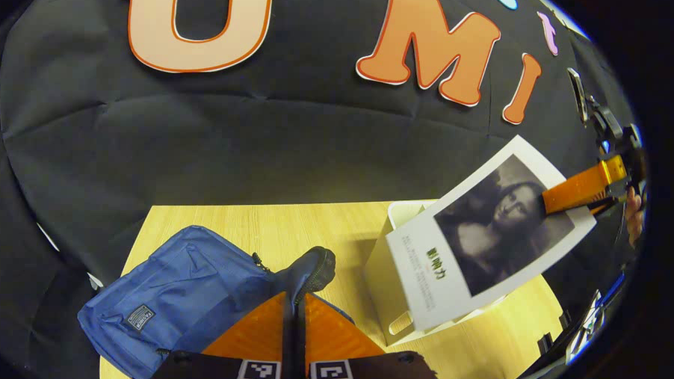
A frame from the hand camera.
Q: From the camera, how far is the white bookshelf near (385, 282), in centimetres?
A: 40
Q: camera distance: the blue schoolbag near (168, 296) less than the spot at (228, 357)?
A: no
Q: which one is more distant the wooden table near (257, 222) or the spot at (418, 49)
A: wooden table near (257, 222)
